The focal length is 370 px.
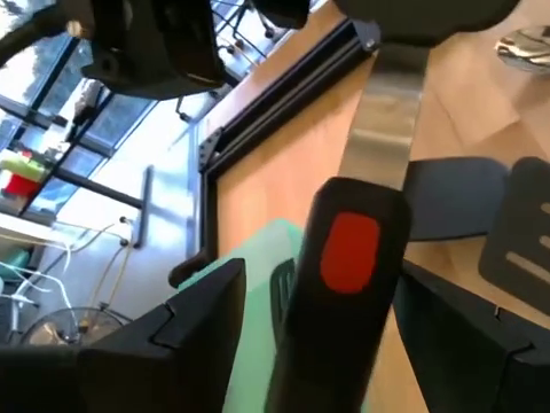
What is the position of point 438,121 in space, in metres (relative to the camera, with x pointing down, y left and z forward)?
(-0.081, -0.154, 0.347)

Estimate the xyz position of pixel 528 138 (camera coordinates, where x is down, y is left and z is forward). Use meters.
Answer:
(-0.053, -0.197, 0.282)

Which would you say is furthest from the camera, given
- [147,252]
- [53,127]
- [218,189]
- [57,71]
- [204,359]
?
[57,71]

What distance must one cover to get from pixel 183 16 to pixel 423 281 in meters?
0.14

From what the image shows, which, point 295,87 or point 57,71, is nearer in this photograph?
point 295,87

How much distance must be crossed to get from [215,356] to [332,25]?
0.54 metres

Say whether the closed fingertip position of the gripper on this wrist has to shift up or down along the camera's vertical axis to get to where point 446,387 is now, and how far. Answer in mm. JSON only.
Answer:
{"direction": "down", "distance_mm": 17}

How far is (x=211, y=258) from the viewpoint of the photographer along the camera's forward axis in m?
0.51

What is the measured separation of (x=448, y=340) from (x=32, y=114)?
4513 millimetres

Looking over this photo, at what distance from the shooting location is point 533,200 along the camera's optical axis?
0.23 meters

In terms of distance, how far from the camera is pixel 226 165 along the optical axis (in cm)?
58.9

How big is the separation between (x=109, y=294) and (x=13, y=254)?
8.389 ft

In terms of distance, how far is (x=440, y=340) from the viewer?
3.03 inches

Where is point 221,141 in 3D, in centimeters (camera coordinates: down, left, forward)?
(-10.6, 8.7, 61.2)

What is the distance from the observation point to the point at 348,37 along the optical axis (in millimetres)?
480

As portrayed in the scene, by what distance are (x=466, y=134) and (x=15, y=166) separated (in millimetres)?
2490

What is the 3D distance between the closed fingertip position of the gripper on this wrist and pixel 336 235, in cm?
2.6

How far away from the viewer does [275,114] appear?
530mm

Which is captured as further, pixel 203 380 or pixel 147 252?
pixel 147 252

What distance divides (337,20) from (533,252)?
424 mm

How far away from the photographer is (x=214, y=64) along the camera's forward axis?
17.0cm

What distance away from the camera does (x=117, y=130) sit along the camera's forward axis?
13.081 feet

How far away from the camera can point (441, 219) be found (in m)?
0.28

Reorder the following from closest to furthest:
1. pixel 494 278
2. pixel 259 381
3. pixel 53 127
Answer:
pixel 494 278
pixel 259 381
pixel 53 127

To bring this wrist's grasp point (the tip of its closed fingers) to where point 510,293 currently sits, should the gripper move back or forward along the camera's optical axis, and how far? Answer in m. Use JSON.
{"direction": "forward", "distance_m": 0.112}

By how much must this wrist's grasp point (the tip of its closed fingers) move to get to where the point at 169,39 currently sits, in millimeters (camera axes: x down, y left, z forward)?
(-83, 53, 32)

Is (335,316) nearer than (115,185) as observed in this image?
Yes
